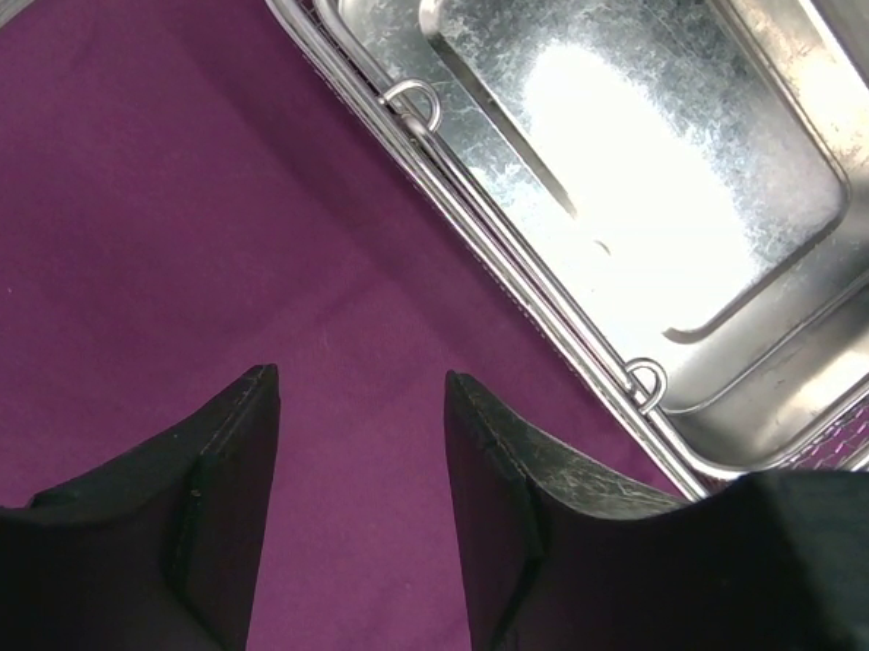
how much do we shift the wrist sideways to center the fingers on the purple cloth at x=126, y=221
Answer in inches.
3.5 left
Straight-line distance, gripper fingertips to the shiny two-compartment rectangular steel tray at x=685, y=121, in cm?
17.7
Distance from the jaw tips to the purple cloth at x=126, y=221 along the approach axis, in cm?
9.5
